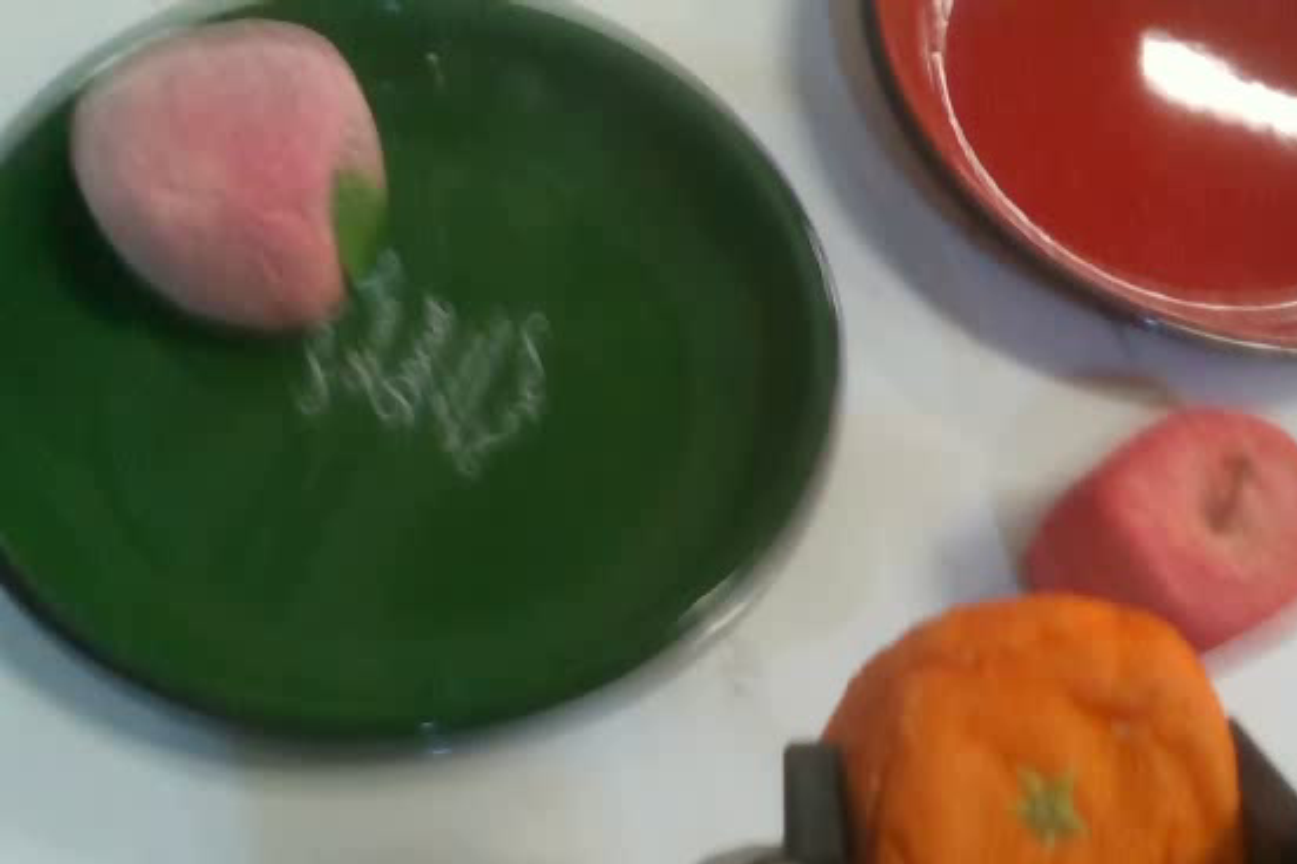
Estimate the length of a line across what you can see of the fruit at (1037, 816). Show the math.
Real span ≈ 4.1 cm
Edges: (854, 828), (1237, 804)
Span in the image = √((1237 - 854)² + (828 - 804)²) = 384 px
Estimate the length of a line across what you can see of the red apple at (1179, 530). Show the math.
Real span ≈ 5.3 cm
Edges: (1114, 453), (1256, 622)
Span in the image = √((1256 - 1114)² + (622 - 453)²) = 221 px
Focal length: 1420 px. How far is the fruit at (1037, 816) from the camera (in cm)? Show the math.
Distance from the camera = focal length × real span / span in the image = 1420 × 4.1 / 384 = 15.2 cm
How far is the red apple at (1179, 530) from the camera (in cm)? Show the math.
Distance from the camera = focal length × real span / span in the image = 1420 × 5.3 / 221 = 34.1 cm
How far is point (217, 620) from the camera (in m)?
0.346
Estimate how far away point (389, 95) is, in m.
0.403
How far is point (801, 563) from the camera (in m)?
0.389
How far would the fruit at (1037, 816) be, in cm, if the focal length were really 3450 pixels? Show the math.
Distance from the camera = focal length × real span / span in the image = 3450 × 4.1 / 384 = 36.8 cm
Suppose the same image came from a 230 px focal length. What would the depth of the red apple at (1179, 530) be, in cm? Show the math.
Distance from the camera = focal length × real span / span in the image = 230 × 5.3 / 221 = 5.5 cm
